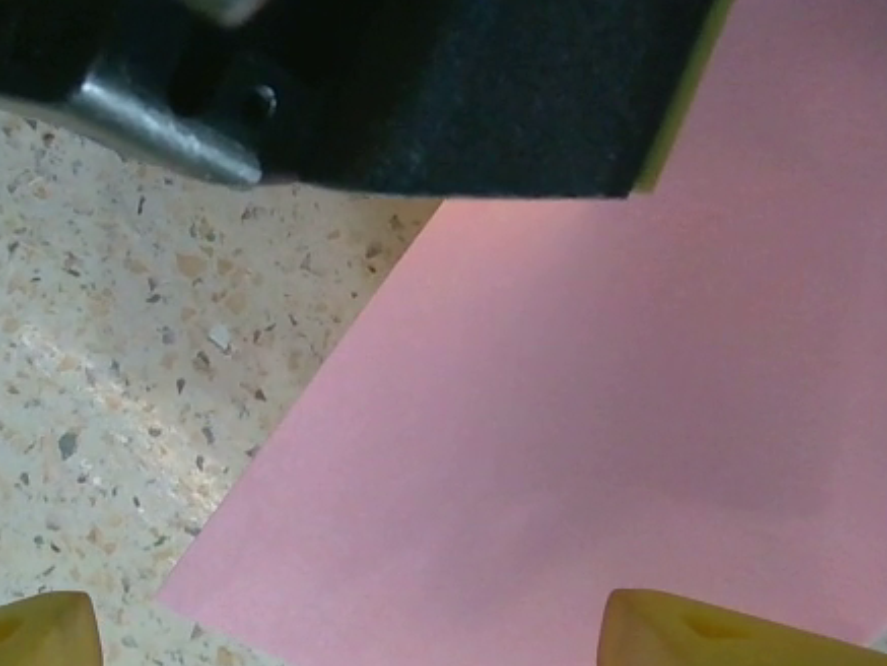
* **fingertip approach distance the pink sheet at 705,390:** 1.6 inches
